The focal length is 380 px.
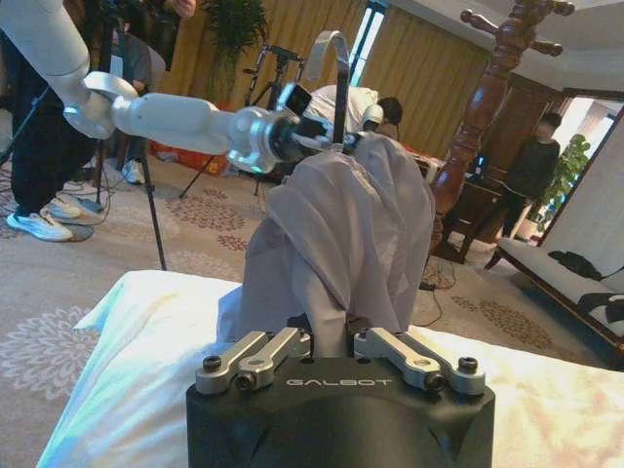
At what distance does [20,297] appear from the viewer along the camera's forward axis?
1431 millimetres

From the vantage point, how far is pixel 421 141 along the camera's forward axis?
5319 mm

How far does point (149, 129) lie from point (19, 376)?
0.999m

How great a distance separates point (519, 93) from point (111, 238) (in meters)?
4.659

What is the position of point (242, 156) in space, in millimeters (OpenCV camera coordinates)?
(-106, -132, 624)

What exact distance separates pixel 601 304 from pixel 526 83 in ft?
9.436

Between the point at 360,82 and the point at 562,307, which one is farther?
the point at 360,82

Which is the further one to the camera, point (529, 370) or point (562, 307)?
point (562, 307)

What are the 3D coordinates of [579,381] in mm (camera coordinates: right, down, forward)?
(730, 388, 1010)

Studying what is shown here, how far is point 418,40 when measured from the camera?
485.6cm

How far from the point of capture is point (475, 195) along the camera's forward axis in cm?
358.9

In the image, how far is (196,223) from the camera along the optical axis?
2.577 metres

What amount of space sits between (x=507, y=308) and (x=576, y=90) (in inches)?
117.73

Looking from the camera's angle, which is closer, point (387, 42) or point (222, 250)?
point (222, 250)

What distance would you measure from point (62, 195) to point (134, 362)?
1.996 m

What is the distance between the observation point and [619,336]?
259.7 cm

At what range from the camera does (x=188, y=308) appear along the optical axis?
73.0 cm

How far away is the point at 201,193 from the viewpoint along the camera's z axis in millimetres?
3127

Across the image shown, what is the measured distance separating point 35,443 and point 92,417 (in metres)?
0.708

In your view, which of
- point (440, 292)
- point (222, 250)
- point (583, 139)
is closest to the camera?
point (222, 250)

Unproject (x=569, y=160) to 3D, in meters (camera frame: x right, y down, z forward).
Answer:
(3.187, -0.931, 4.575)

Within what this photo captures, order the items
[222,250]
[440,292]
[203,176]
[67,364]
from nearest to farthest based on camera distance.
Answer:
[67,364]
[222,250]
[440,292]
[203,176]

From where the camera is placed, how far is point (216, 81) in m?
4.487
